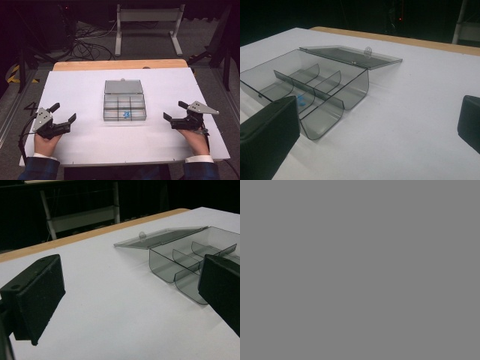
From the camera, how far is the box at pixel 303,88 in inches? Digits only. 10.8
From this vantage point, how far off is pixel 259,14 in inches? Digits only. 33.8
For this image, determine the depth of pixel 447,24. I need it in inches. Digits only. 64.9
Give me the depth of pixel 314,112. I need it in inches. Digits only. 7.0
